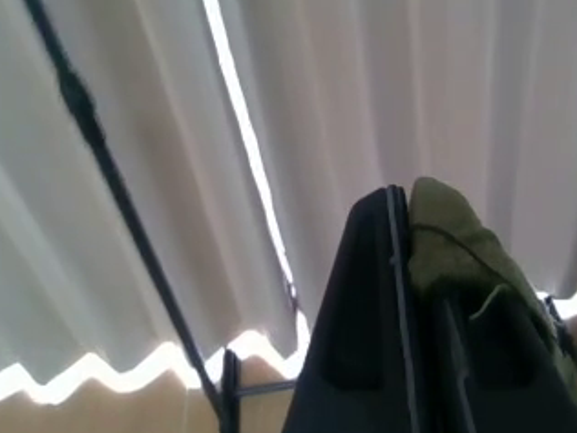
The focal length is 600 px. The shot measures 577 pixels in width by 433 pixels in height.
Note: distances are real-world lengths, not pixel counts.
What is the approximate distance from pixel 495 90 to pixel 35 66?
0.688 metres

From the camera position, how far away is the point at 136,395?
139.7 centimetres

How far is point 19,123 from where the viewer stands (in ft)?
3.213

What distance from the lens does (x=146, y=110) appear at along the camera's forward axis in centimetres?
99.1

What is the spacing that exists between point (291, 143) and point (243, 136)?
0.269 ft

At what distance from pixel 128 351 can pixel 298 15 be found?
86.9 centimetres

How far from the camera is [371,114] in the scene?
37.60 inches

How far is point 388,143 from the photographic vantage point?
3.298ft

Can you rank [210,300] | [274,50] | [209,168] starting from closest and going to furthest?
1. [274,50]
2. [209,168]
3. [210,300]

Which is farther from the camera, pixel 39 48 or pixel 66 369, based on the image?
pixel 66 369

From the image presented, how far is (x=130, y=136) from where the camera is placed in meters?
1.000

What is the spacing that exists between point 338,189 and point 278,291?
10.23 inches

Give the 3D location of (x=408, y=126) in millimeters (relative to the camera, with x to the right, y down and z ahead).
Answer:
(205, -154, 1017)

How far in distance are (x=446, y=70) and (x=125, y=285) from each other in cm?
76.9

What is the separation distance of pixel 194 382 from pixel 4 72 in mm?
766

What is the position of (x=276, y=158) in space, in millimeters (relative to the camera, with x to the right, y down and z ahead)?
(-17, -99, 1023)

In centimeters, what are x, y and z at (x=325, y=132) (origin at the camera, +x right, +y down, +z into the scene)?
(6.5, -14.4, 102.7)

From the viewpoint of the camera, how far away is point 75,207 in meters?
1.112

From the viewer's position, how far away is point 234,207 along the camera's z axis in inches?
43.19

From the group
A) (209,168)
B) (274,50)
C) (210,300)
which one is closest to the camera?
(274,50)

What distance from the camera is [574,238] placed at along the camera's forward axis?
118.2cm

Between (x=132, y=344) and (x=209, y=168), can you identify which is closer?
(x=209, y=168)

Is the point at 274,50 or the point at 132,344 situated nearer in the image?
the point at 274,50
